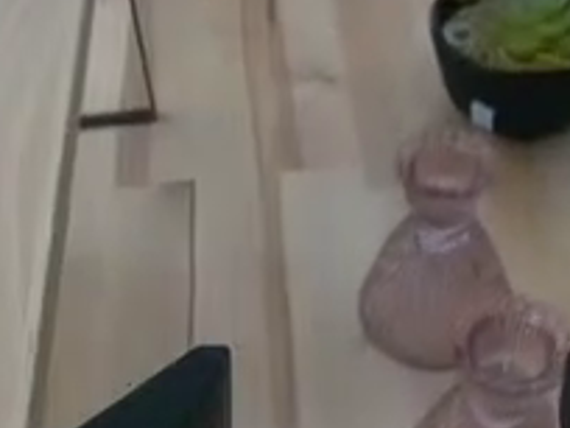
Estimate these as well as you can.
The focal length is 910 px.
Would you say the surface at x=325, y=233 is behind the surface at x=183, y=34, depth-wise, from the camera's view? No.
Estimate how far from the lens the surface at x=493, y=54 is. That's 17.2 inches.
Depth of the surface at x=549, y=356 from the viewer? 11.1 inches from the camera.
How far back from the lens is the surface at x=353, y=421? It's roughly 14.5 inches from the lens.
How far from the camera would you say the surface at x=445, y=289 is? About 14.7 inches from the camera.
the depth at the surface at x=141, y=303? It's roughly 16.5 inches from the lens.
